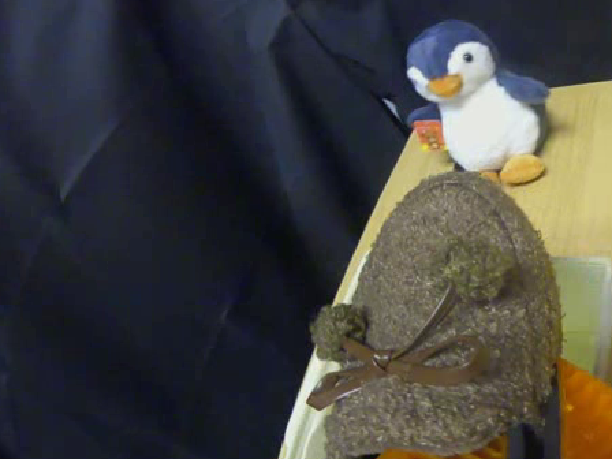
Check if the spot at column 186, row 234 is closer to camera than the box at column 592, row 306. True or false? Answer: false
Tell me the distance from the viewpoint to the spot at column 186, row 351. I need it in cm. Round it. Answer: 85 centimeters
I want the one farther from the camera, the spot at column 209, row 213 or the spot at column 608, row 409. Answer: the spot at column 209, row 213
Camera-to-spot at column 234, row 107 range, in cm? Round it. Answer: 89 centimeters
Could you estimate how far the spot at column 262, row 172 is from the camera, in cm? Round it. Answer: 95 centimeters
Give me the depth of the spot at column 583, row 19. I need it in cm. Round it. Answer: 50 centimeters
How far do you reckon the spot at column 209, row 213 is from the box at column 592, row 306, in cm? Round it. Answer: 77 centimeters
